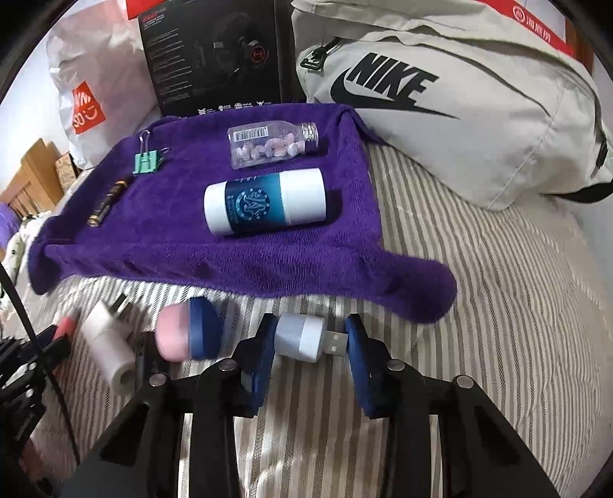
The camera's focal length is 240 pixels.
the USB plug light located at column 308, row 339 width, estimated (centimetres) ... 2
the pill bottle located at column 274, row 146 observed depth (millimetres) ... 186
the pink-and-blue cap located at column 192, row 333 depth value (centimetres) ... 11
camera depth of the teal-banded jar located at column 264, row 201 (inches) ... 5
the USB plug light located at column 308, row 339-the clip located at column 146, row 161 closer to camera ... USB plug light
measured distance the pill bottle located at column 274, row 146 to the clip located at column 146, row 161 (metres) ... 0.17
